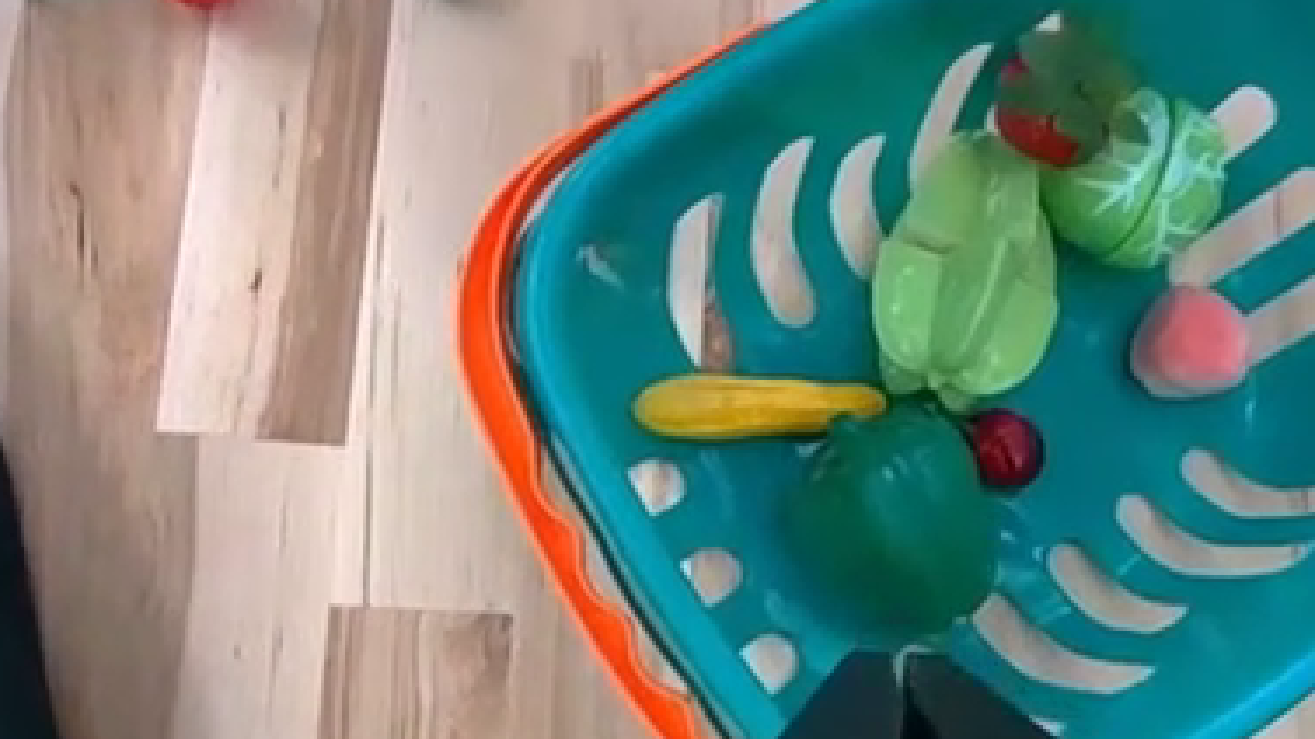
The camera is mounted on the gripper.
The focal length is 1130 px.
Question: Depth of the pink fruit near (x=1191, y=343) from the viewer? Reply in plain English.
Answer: The pink fruit near (x=1191, y=343) sits 30.8 cm from the camera.

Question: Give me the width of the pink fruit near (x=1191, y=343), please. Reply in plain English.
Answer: In reality, the pink fruit near (x=1191, y=343) is 2.9 cm wide.

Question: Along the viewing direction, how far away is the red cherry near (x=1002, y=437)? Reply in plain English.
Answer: The red cherry near (x=1002, y=437) lies at roughly 30.0 cm from the camera.

